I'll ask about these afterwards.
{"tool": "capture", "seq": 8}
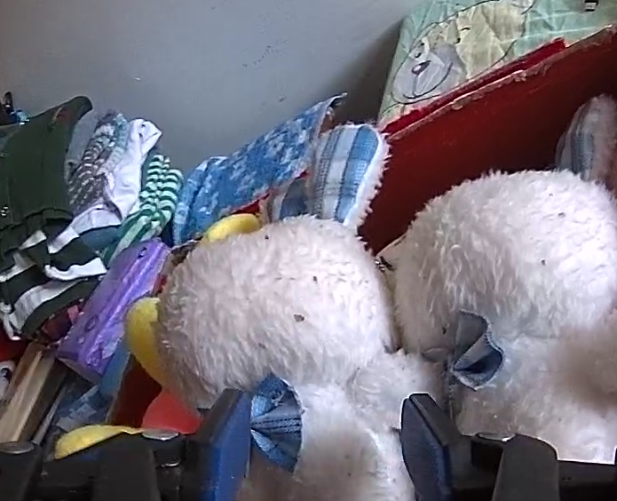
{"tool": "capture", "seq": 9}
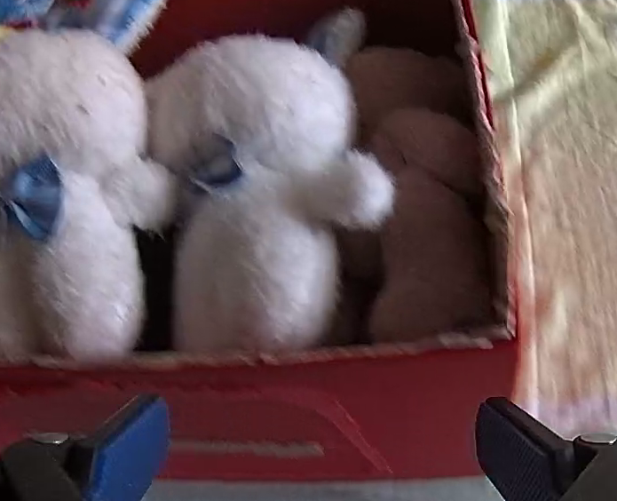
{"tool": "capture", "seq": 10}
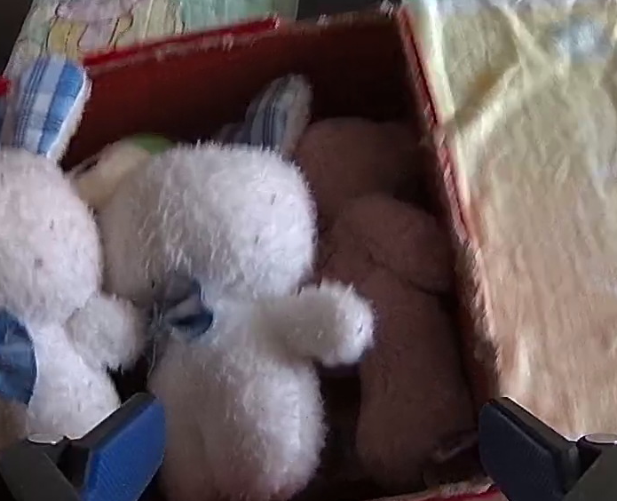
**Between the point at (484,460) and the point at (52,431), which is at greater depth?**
The point at (52,431)

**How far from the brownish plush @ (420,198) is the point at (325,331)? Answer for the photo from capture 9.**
60 millimetres

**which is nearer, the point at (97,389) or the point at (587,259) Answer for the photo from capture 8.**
The point at (587,259)

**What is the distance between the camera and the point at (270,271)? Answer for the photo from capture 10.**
199 millimetres

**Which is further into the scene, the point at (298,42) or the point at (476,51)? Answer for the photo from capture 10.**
The point at (476,51)

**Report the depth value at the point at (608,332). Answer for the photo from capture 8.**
145 millimetres

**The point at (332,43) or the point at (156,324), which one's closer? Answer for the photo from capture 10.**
The point at (156,324)

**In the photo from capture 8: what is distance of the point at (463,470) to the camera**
96 millimetres

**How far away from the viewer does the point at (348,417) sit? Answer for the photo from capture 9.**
201 millimetres

